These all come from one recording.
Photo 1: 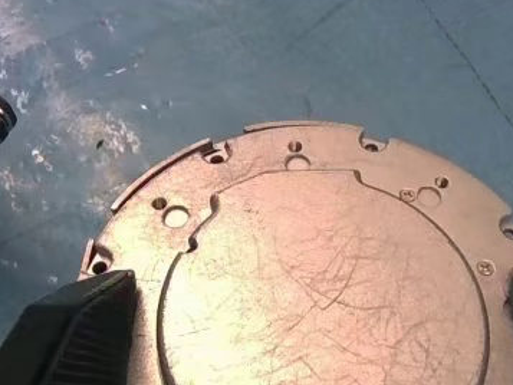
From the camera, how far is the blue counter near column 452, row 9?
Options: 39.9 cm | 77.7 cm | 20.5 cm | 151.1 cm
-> 20.5 cm
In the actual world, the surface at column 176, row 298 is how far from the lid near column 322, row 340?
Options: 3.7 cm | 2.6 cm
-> 2.6 cm
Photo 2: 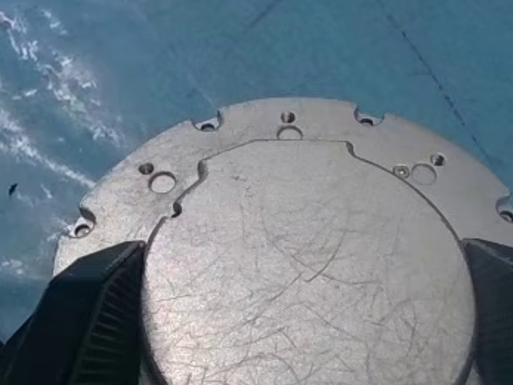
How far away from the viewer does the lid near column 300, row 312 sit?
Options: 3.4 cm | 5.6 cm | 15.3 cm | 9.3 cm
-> 9.3 cm
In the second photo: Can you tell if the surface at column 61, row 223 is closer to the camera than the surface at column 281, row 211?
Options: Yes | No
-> No
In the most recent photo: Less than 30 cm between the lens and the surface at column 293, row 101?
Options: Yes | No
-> Yes
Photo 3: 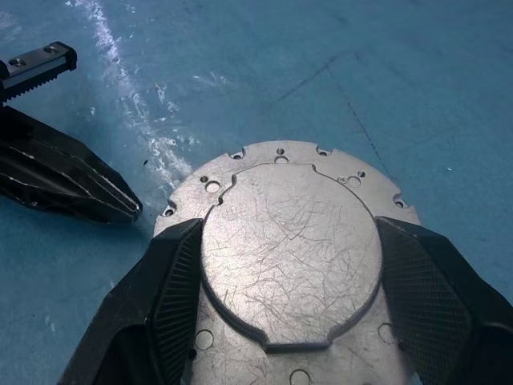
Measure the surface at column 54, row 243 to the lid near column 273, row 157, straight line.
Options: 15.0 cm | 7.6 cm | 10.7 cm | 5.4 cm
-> 10.7 cm
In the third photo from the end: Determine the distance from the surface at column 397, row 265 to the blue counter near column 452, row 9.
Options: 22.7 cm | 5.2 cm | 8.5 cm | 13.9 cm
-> 13.9 cm
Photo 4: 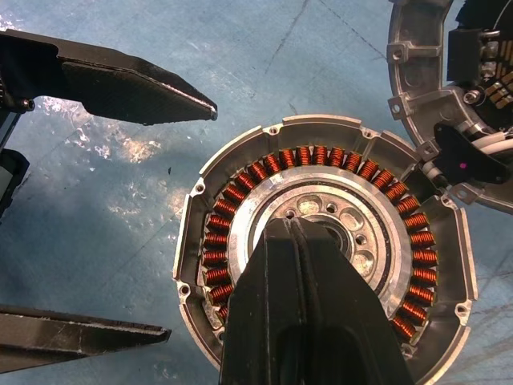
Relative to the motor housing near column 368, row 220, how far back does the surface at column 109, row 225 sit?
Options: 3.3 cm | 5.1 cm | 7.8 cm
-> 3.3 cm
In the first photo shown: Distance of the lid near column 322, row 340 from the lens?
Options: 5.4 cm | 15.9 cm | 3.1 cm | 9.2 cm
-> 9.2 cm
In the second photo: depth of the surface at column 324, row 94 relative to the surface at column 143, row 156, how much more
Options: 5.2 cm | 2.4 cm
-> 5.2 cm
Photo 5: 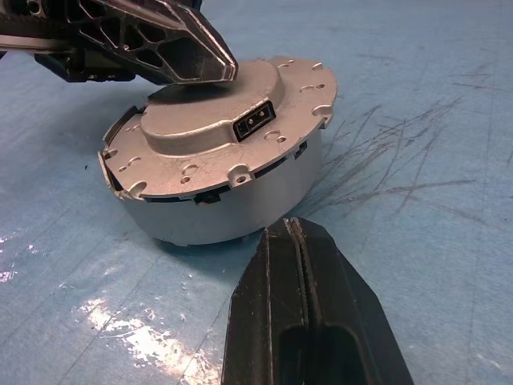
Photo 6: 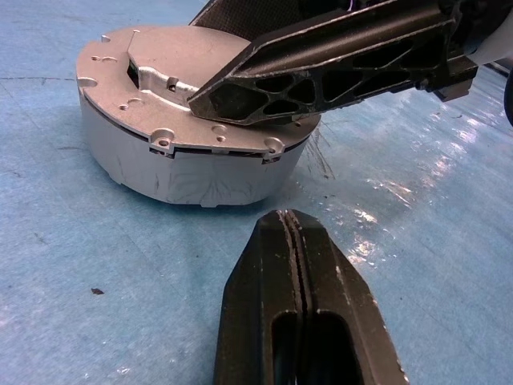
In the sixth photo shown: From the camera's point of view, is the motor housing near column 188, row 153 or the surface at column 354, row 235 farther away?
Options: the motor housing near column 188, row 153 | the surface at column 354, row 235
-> the surface at column 354, row 235
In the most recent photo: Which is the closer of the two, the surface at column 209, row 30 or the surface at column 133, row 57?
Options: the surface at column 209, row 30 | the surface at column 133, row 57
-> the surface at column 133, row 57
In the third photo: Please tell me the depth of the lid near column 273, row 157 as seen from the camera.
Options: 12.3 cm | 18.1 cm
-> 12.3 cm
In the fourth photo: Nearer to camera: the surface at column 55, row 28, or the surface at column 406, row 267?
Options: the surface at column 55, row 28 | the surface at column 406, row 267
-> the surface at column 406, row 267
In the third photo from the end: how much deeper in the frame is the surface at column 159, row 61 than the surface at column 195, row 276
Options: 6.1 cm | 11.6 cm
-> 6.1 cm
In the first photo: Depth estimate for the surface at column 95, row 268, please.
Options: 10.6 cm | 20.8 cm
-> 10.6 cm
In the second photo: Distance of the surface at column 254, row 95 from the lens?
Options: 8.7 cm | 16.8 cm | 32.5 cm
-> 16.8 cm
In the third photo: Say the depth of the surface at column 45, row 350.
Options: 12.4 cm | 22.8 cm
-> 12.4 cm
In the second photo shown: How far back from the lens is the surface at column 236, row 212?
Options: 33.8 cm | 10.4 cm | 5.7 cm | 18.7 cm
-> 10.4 cm
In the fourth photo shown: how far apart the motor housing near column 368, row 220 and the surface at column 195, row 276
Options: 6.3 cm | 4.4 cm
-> 6.3 cm
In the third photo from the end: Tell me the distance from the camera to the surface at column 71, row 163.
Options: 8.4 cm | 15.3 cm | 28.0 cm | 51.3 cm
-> 15.3 cm
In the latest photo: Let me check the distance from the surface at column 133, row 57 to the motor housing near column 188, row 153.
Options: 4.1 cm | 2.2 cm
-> 4.1 cm
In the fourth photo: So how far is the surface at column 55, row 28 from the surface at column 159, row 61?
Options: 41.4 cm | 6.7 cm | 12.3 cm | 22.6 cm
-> 6.7 cm
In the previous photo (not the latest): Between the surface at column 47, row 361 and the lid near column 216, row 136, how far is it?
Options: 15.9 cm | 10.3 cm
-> 10.3 cm
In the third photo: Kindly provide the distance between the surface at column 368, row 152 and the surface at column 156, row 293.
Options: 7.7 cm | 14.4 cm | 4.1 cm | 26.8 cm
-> 14.4 cm
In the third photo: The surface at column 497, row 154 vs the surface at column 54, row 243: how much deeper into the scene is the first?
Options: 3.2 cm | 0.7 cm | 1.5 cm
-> 3.2 cm
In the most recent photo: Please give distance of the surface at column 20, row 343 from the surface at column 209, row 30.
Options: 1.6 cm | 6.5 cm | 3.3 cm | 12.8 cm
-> 12.8 cm
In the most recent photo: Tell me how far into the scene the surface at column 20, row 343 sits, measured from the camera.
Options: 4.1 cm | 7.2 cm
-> 7.2 cm
